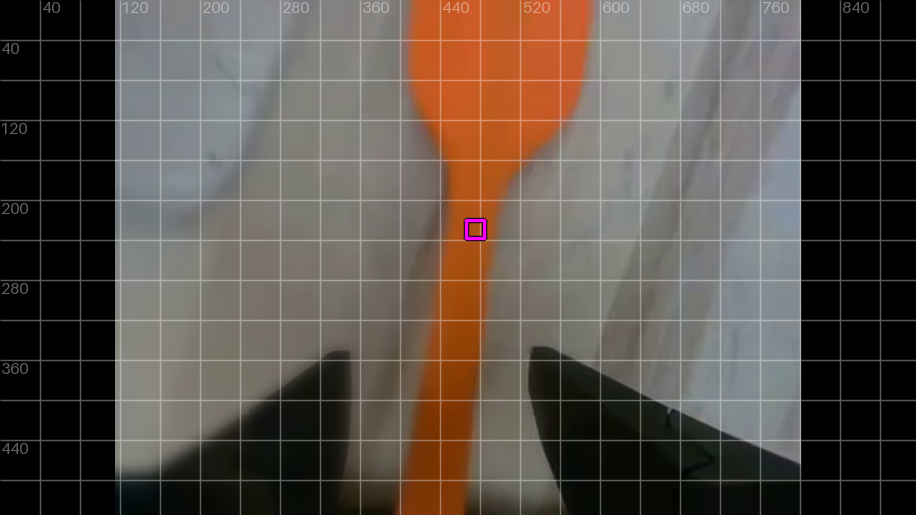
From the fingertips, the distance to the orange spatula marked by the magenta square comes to 3.1cm.
